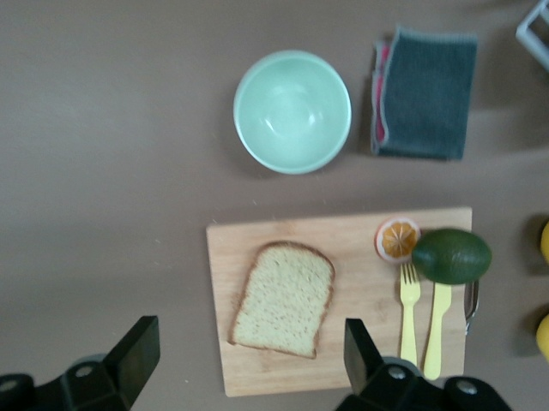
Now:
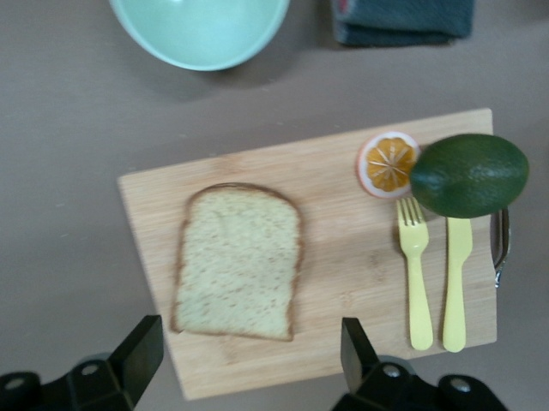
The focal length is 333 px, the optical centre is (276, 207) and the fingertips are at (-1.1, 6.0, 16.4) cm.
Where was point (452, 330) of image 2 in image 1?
[431, 362]
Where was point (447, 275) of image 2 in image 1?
[431, 321]
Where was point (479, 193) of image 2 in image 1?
[457, 271]
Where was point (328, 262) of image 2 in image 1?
[347, 303]
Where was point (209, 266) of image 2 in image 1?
[264, 298]
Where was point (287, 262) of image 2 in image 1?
[319, 301]
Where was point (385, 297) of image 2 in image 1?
[385, 333]
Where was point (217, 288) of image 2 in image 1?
[267, 314]
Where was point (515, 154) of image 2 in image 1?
[482, 248]
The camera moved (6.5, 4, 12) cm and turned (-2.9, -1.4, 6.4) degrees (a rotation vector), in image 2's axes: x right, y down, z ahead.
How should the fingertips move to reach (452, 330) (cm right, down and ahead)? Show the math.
Match in image 1: (431, 362)
Lens distortion: small
Corrected for the turn = (431, 362) rotated by (2.9, 1.4, -6.4) degrees = (453, 325)
Parallax in y = 325 - 330 = -5 px, too small to triangulate
Depth by eye ≈ 32.7 cm
Right of the camera ≈ 17.5 cm
Down from the camera ≈ 12.3 cm
From the fingertips = (right, down, depth) - fingertips = (17.5, 12.3, 32.7) - (-1.1, 6.0, 16.4) = (18.6, 6.3, 16.3) cm
Between the fingers? no
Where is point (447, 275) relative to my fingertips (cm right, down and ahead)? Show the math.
Match in image 1: (431, 321)
Lens distortion: small, but the parallax is too slight for a reliable depth
Depth by eye ≈ 31.9 cm
Right of the camera = (x - centre x) × depth / focal length = (447 - 276) × 31.9 / 333 = 16.4 cm
Down from the camera = (y - centre y) × depth / focal length = (275 - 207) × 31.9 / 333 = 6.5 cm
From the fingertips = (right, down, depth) - fingertips = (16.4, 6.5, 31.9) - (-1.1, 6.0, 16.4) = (17.5, 0.5, 15.5) cm
Between the fingers? no
